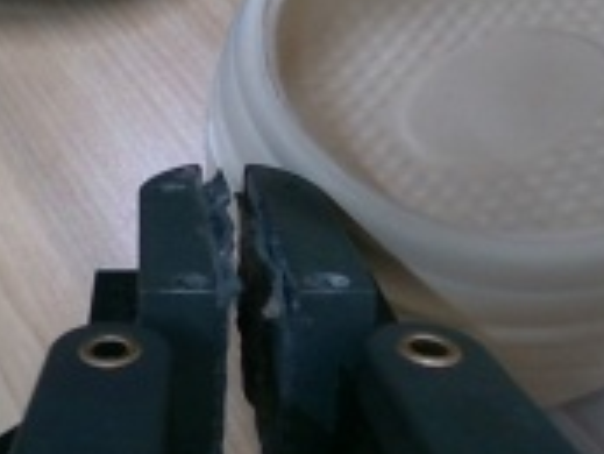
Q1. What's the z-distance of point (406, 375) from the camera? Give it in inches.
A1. 2.9in, roughly.

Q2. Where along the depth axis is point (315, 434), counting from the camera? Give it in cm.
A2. Estimated at 8.3cm.

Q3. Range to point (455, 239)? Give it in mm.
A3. Its depth is about 93mm.

